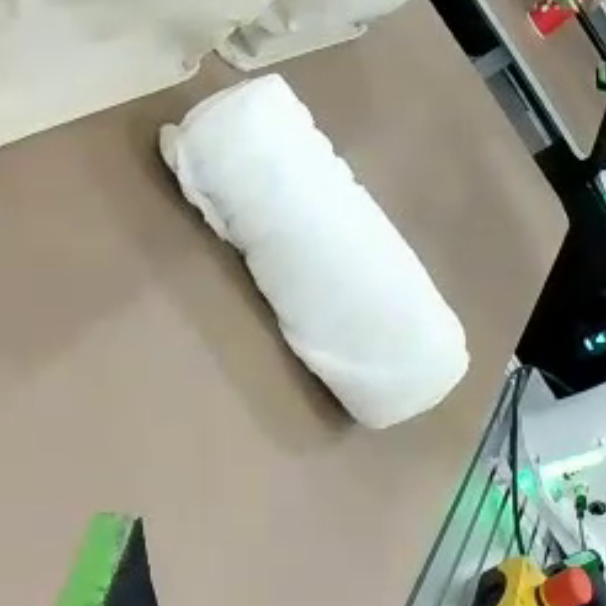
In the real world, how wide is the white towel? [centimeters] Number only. 7.9
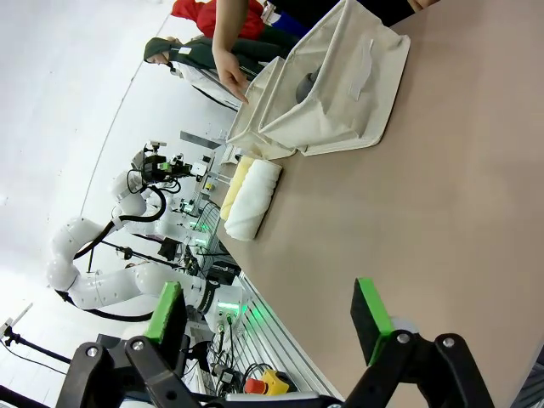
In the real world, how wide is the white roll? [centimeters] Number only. 8.0
